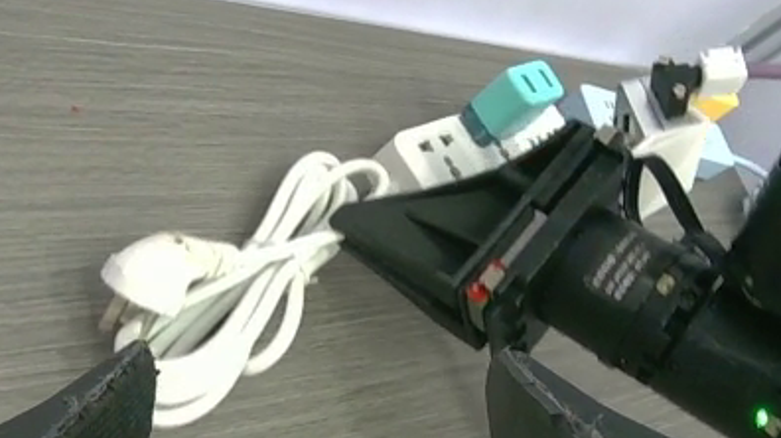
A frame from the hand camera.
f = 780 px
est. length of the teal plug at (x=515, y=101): 6 centimeters
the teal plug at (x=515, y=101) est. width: 3 centimeters
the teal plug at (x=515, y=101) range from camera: 46 centimeters
